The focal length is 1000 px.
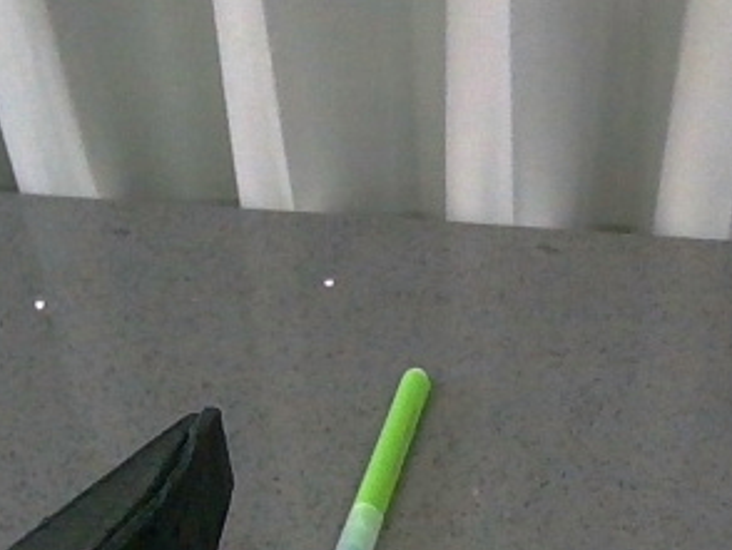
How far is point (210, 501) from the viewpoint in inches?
3.93

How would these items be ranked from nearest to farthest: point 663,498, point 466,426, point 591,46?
point 663,498 < point 466,426 < point 591,46

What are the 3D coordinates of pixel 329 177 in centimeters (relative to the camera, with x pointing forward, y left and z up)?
(69.9, 2.3, 6.7)

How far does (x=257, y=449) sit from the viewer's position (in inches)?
19.89

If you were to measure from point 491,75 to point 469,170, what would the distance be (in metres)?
0.077

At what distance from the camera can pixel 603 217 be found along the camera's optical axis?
0.696 metres

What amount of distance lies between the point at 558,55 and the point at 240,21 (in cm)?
19.6

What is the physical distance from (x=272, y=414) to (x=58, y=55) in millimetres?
295

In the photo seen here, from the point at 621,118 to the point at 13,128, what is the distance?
0.410 m

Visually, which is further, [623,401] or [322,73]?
[322,73]

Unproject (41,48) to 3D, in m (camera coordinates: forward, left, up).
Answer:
(0.664, 0.202, 0.144)

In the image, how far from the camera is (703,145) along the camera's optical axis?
0.613 metres

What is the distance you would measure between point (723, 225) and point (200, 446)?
60.0cm

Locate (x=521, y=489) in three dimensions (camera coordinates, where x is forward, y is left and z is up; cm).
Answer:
(46.9, -7.4, -10.1)

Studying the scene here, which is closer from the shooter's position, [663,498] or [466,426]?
[663,498]

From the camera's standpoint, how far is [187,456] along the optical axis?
9.3cm

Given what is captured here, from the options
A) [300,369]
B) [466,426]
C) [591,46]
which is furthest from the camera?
[591,46]

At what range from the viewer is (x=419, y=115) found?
677 mm

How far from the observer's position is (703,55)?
1.905 feet

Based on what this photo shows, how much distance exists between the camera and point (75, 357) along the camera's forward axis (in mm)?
578

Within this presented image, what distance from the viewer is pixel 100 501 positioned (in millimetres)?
87

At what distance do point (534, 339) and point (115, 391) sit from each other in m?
0.227

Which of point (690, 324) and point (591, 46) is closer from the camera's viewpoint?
point (690, 324)
